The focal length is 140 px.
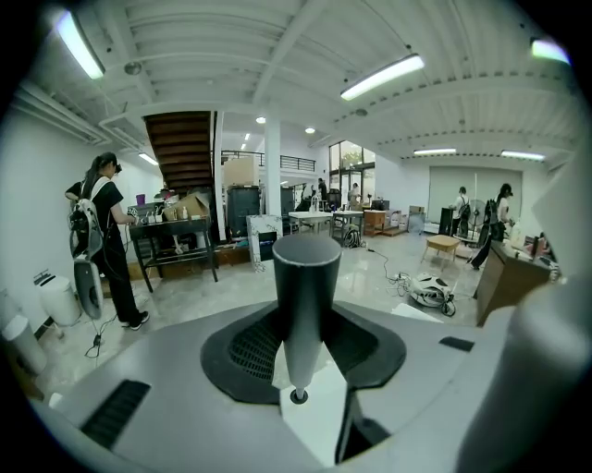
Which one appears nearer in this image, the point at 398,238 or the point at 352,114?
the point at 352,114

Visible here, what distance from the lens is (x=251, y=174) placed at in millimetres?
3237

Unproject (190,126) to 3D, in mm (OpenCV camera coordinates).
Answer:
(-2017, -2024, 1808)

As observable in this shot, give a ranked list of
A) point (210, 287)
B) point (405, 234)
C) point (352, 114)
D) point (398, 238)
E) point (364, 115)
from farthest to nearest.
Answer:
1. point (405, 234)
2. point (398, 238)
3. point (352, 114)
4. point (364, 115)
5. point (210, 287)

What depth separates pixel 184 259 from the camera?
159.3cm

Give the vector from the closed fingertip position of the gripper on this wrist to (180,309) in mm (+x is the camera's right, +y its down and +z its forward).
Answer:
(-1230, 734, 981)

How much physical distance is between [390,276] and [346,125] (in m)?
3.102

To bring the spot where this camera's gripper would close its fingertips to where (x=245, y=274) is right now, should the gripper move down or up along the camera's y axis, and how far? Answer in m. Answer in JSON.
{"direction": "down", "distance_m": 0.532}

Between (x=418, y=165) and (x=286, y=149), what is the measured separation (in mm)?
6262

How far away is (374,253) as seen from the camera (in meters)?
2.713

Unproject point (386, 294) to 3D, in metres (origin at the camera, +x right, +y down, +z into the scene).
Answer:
(1.050, 0.720, 1.442)

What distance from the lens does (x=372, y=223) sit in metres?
3.919

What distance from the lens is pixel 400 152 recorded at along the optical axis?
3.895m

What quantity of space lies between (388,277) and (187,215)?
119.44 inches

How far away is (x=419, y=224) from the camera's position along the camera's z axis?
422.3cm

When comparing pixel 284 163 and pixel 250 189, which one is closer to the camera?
pixel 250 189

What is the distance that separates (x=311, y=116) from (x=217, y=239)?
10.023 feet

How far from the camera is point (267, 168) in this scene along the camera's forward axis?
2.184 m

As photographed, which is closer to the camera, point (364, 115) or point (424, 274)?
point (424, 274)

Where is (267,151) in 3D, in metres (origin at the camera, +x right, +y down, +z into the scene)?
(-0.518, -1.410, 2.123)

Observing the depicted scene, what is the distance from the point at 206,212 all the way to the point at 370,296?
98.13 inches

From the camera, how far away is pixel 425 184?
13.613 feet

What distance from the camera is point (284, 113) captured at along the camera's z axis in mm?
2087

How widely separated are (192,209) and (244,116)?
4.966 meters

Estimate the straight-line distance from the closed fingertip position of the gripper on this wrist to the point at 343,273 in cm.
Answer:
204.6

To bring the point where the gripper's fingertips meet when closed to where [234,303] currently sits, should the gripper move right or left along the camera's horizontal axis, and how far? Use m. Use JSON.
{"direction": "left", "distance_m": 0.691}

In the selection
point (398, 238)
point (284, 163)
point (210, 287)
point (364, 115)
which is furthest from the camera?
point (284, 163)
